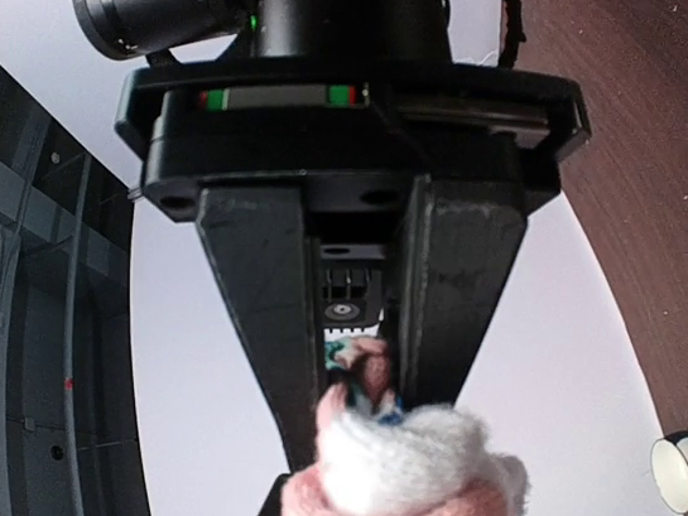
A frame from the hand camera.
What's the depth to pixel <307, 221>? I need it in centimetres. 7.1 cm.
which of pixel <200, 514> and pixel <135, 321> does the camera see from farther away Pixel <135, 321>.
depth from camera for pixel <653, 294>
I need it in centimetres. 48.5 cm.
